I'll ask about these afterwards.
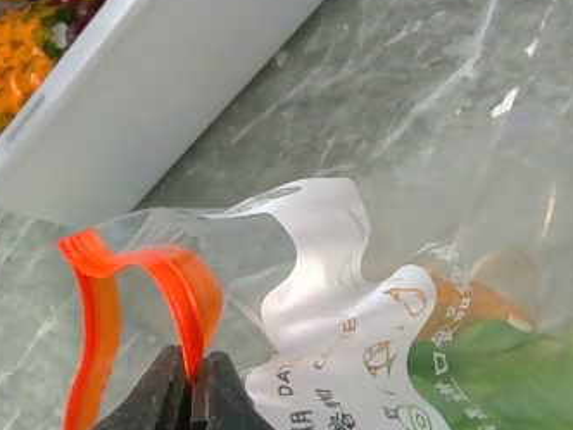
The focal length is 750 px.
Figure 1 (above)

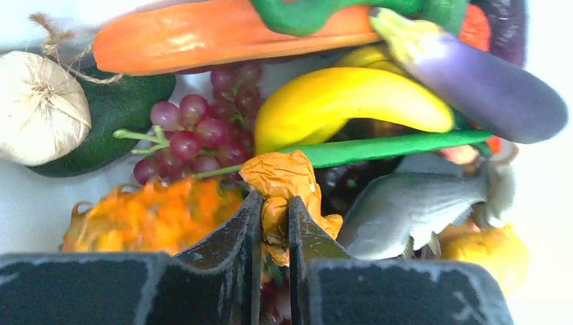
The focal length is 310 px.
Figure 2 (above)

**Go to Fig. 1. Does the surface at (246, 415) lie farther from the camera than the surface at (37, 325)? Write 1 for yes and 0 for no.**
0

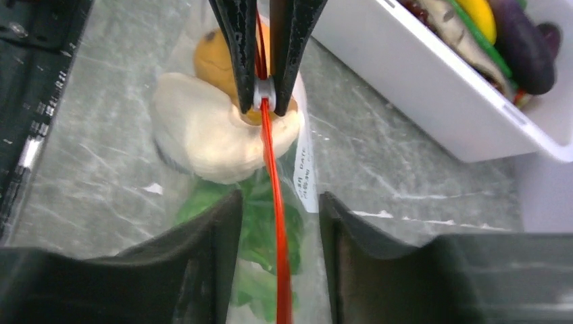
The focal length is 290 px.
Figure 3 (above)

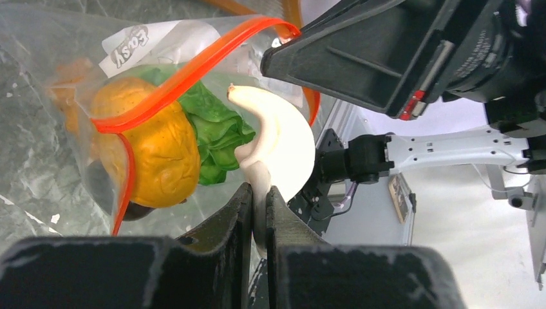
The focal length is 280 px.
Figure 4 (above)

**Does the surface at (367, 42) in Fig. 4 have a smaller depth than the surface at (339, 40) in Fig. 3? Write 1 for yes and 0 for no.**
1

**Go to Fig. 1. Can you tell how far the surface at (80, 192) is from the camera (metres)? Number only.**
0.530

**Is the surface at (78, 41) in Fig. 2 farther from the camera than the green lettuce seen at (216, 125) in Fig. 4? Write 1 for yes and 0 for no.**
0

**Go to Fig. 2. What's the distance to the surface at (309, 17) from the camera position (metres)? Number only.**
0.127

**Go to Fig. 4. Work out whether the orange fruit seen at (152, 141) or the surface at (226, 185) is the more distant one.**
surface at (226, 185)

